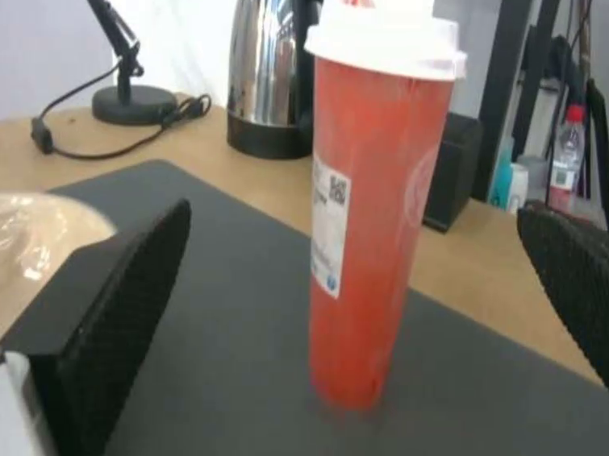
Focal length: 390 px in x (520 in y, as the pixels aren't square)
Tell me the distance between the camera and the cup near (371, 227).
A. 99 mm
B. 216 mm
B
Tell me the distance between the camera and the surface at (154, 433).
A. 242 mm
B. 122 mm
A
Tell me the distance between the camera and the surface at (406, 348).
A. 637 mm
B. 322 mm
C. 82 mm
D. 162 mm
B
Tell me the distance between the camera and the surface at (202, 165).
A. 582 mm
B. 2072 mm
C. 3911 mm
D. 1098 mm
A
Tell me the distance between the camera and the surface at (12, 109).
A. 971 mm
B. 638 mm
A
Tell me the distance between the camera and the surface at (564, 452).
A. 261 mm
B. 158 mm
A
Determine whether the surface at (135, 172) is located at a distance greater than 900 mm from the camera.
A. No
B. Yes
A
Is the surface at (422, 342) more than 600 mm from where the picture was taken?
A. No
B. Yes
A
